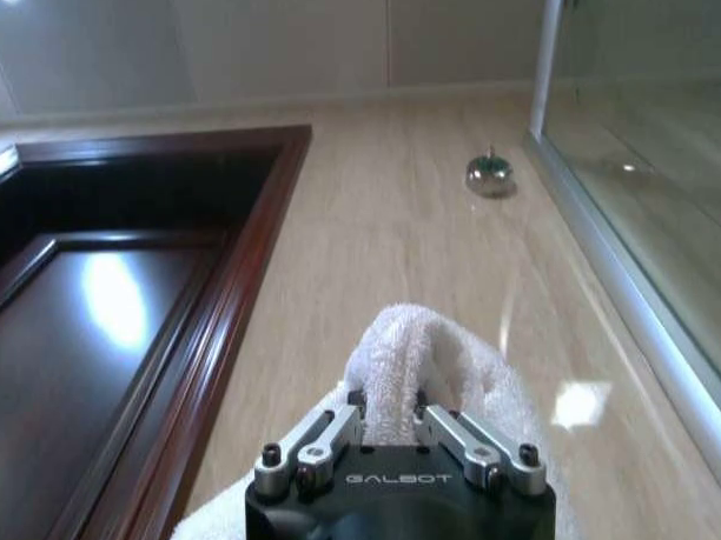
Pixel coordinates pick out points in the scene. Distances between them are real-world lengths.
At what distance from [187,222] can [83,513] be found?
1.997 feet

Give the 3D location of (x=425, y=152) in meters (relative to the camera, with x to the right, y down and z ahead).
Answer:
(0.152, -0.207, 0.895)

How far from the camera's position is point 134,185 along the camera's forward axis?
1012mm

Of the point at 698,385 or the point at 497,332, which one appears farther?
the point at 497,332

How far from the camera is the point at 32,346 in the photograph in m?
0.726

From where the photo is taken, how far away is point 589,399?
424 millimetres

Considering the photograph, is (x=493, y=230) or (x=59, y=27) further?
(x=59, y=27)

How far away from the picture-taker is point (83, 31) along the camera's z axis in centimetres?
115.5

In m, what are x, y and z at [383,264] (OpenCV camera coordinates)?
(0.037, -0.008, 0.619)

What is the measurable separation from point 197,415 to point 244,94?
37.64 inches

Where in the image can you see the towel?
(410, 353)

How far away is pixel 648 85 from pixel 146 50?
4.141 feet

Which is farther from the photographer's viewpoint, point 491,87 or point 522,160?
point 491,87

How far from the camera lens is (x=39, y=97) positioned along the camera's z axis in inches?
49.33

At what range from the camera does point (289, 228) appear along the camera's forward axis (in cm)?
71.6

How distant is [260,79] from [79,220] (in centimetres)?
58.2

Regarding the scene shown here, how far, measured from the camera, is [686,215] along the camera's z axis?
464 mm

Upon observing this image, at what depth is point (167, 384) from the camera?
2.049ft
